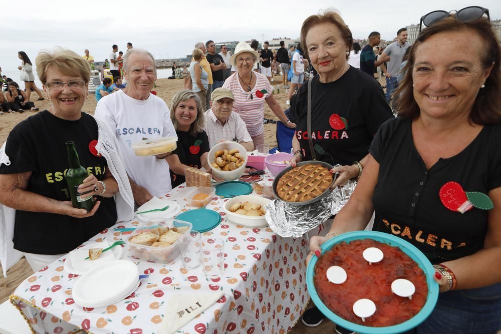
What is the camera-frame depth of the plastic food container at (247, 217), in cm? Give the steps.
Edge pixels: (224, 204), (267, 204)
Physical size across the line of sight: about 33.8 cm
Size in pixels = 267 - 224 = 43 px
Focal length: about 270 px
Depth = focal length * physical size / size in pixels = 270 * 33.8 / 43 = 212.2 cm
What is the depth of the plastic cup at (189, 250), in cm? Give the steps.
Edge pixels: (191, 231), (190, 269)
Physical size across the line of sight: about 24.7 cm
Size in pixels = sqrt((191 - 190)^2 + (269 - 231)^2) = 38 px
Depth = focal length * physical size / size in pixels = 270 * 24.7 / 38 = 175.5 cm
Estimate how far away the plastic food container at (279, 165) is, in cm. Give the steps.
Edge pixels: (265, 157), (292, 157)
Physical size across the line of sight: about 32.1 cm
Size in pixels = 292 - 265 = 27 px
Depth = focal length * physical size / size in pixels = 270 * 32.1 / 27 = 321.0 cm
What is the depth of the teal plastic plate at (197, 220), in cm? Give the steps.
Edge pixels: (176, 219), (218, 212)
Physical size across the line of sight: about 34.7 cm
Size in pixels = sqrt((218 - 176)^2 + (219 - 212)^2) = 43 px
Depth = focal length * physical size / size in pixels = 270 * 34.7 / 43 = 217.9 cm
